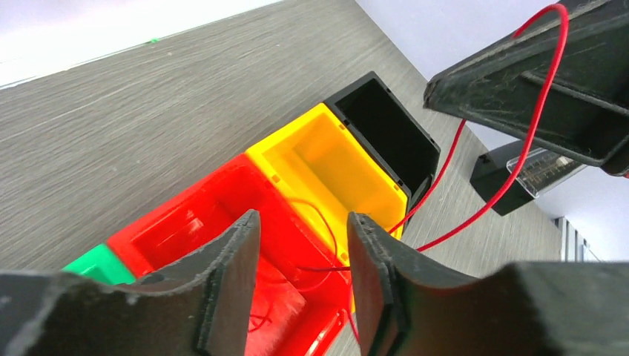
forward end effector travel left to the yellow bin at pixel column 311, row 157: 18.8 cm
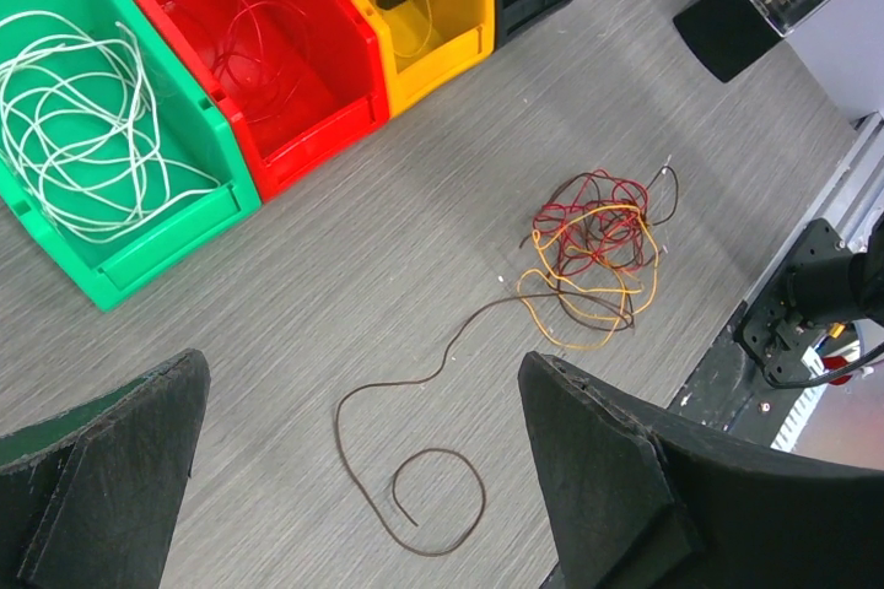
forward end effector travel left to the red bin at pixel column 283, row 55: 32.9 cm
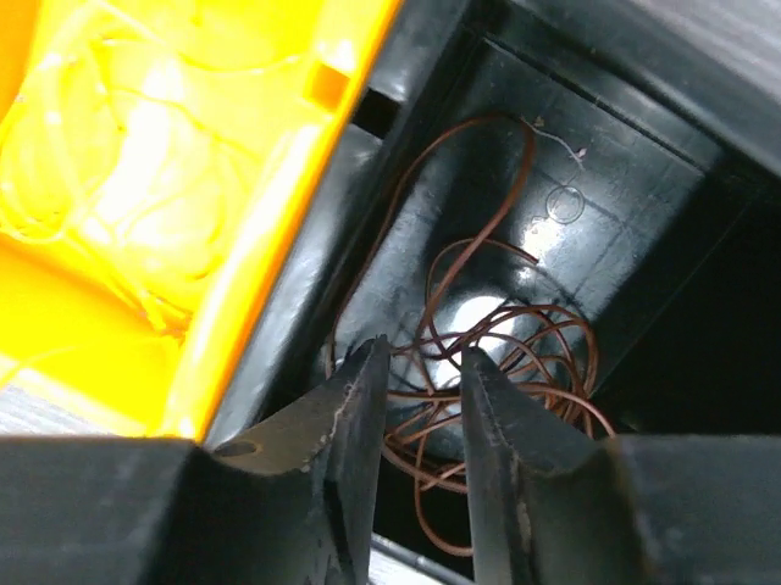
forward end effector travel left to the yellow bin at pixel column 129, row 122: 7.1 cm
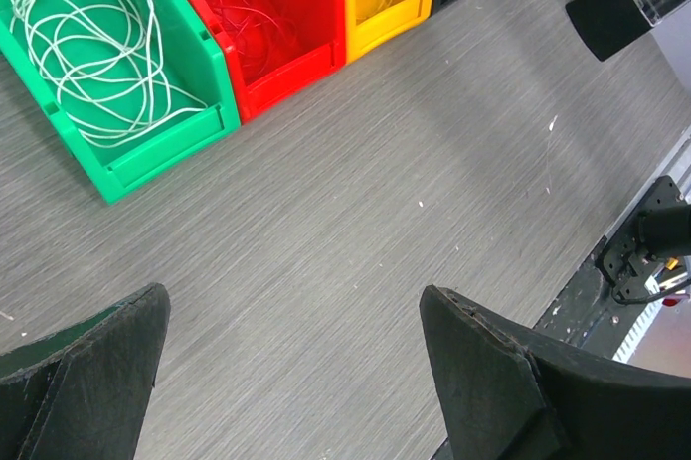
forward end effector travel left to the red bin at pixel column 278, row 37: 32.1 cm
